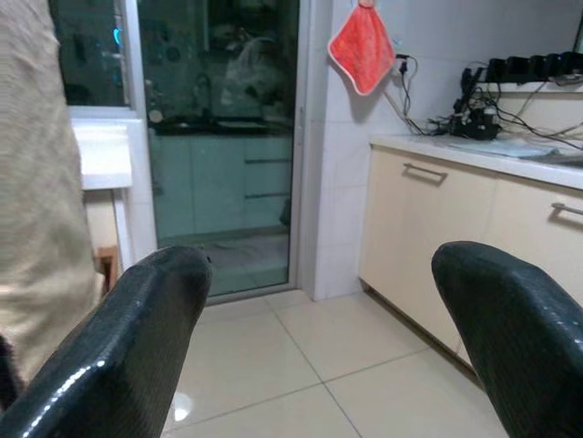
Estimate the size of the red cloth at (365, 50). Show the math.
True size ≈ 21.5 cm
Edge pixels: (346, 23), (384, 75)
Apparent size = √((384 - 346)² + (75 - 23)²) = 64 px
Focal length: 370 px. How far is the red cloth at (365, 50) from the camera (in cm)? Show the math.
Distance = focal length · true size / apparent size = 370 · 21.5 / 64 = 124.3 cm
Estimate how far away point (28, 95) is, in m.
0.285
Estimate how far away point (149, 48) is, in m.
1.099
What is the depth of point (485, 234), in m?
1.073
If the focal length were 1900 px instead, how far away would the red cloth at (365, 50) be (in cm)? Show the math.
Distance = focal length · true size / apparent size = 1900 · 21.5 / 64 = 638.3 cm
